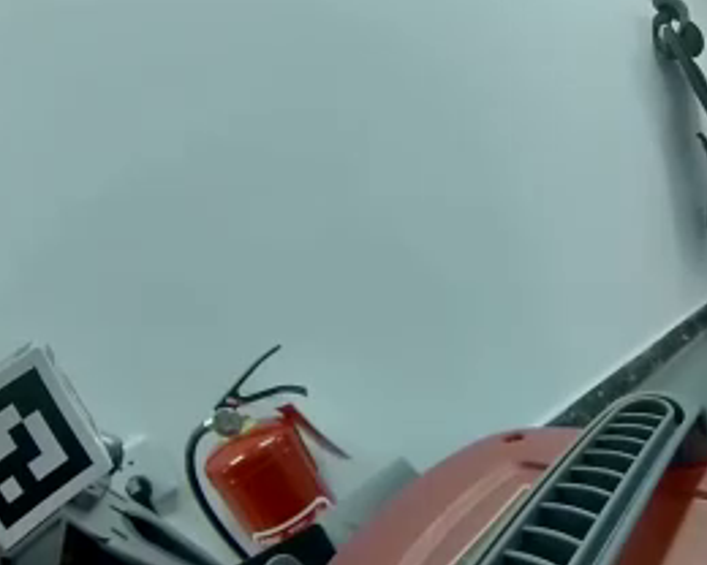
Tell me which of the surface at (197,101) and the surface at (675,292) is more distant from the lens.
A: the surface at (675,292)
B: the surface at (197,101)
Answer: A
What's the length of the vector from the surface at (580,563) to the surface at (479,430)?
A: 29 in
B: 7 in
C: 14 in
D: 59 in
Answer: A
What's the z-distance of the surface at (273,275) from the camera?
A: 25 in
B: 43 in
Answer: A
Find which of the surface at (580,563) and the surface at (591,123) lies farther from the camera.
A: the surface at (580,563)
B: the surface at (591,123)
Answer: B
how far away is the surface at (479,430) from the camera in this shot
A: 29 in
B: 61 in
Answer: A
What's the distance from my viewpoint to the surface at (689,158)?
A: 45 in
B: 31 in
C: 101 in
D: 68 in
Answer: A
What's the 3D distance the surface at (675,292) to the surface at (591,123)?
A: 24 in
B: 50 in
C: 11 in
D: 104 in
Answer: A
